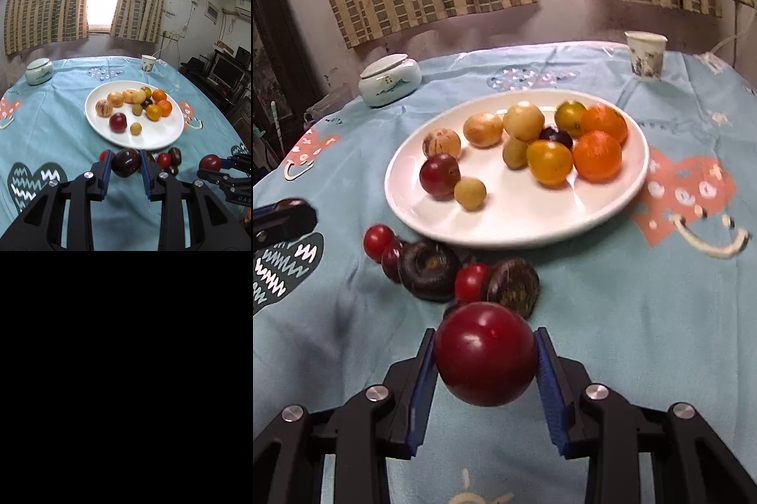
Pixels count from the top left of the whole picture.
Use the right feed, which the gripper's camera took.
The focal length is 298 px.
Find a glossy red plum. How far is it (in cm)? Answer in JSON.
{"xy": [485, 353], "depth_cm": 9.2}
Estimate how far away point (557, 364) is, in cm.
9.1
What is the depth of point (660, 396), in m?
0.140
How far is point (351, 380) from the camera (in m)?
0.188
